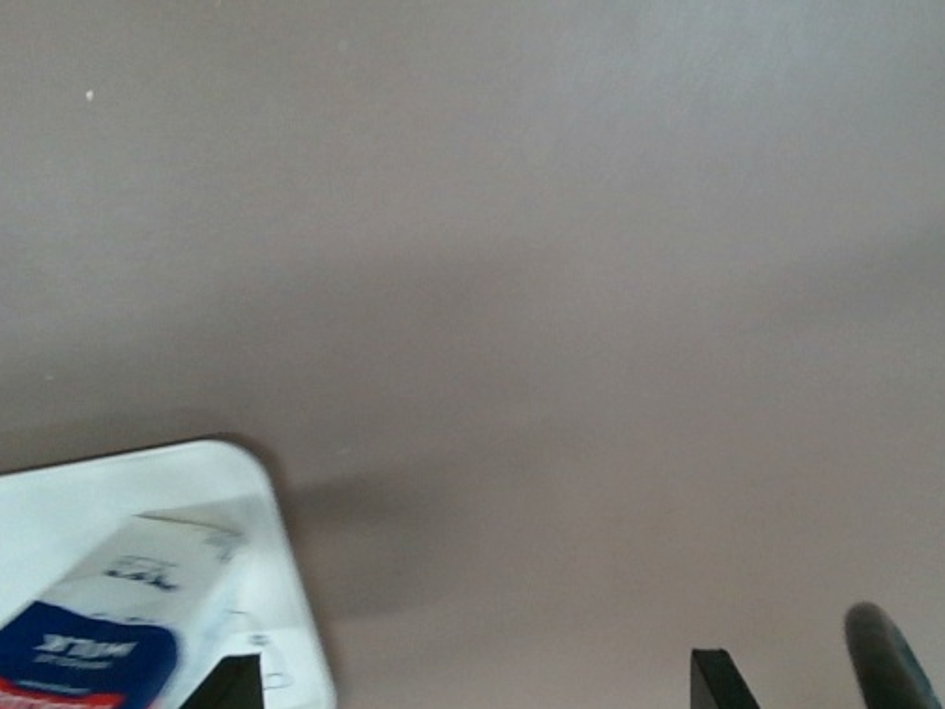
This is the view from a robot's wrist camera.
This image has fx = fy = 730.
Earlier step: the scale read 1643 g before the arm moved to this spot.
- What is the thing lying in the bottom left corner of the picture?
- A milk carton on a white tray
- what correction lines the end effector up with the milk at (53, 668)? horizontal and vertical
(in cm) Use a full sentence.
- The in-plane displacement between the gripper axis and the milk at (53, 668) amounts to 18.4 cm to the left and 6.7 cm down.
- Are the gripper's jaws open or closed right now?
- Open
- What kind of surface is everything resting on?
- It's a plain, smooth grey-brown surface with a few small specks on it.
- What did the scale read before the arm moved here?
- 1643 g
